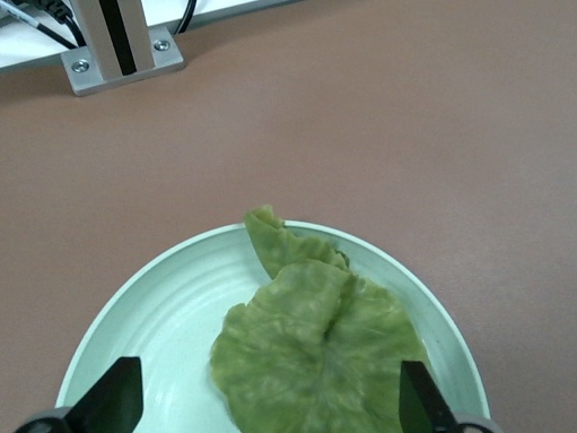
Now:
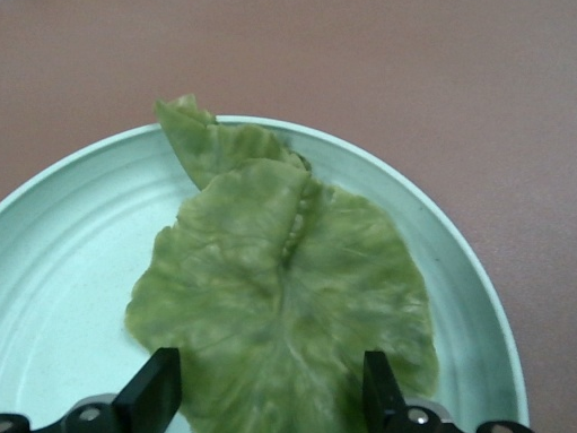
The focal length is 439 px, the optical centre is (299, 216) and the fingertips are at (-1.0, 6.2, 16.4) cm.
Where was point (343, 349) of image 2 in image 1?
[367, 402]
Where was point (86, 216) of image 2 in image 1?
[181, 287]
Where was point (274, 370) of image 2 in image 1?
[316, 415]
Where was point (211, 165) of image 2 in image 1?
[279, 258]
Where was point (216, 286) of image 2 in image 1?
[275, 351]
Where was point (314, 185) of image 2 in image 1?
[351, 277]
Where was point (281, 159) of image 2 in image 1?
[330, 260]
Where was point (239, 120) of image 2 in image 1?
[302, 225]
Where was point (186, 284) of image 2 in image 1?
[252, 347]
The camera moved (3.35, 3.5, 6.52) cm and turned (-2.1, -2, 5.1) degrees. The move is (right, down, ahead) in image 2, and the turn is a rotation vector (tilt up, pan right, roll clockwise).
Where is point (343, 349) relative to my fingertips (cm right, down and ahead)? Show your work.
Match in image 1: (367, 402)
Lens distortion: small
With the camera's turn undone = (367, 402) rotated by (2.1, 2, -5.1) degrees = (397, 377)
Parallax in x = 397 - 343 = 54 px
Pixels from centre = 397 - 299 = 98 px
Depth = (focal length · move right - pixels from centre · move ahead) / parallax = (439 · 3.35 - 98 · 6.52) / 54 = (1470.65 - 638.96) / 54 = 831.69 / 54 = 15.4 cm
Right of the camera = (x - centre x) · depth / focal length = (343 - 299) · 15.4 / 439 = 1.5 cm
Down from the camera = (y - centre y) · depth / focal length = (349 - 216) · 15.4 / 439 = 4.7 cm
Offset = (right, down, depth) - fingertips = (1.5, 4.7, 15.4) - (-1.0, 6.2, 16.4) = (2.5, -1.5, -1.0) cm
If I closed now, would that point be between the fingertips? maybe
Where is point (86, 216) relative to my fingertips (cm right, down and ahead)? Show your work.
Match in image 1: (181, 287)
Lens distortion: small
With the camera's turn undone = (181, 287) rotated by (2.1, 2, -5.1) degrees = (204, 279)
Parallax in x = 204 - 86 = 118 px
Pixels from centre = 204 - 299 = -95 px
Depth = (focal length · move right - pixels from centre · move ahead) / parallax = (439 · 3.35 - (-95) · 6.52) / 118 = (1470.65 - (-619.4)) / 118 = 2090.05 / 118 = 17.7 cm
Right of the camera = (x - centre x) · depth / focal length = (86 - 299) · 17.7 / 439 = -8.6 cm
Down from the camera = (y - centre y) · depth / focal length = (216 - 216) · 17.7 / 439 = 0.0 cm
Offset = (right, down, depth) - fingertips = (-8.6, 0.0, 17.7) - (-1.0, 6.2, 16.4) = (-7.6, -6.2, 1.3) cm
If I closed now, would that point be between the fingertips? no
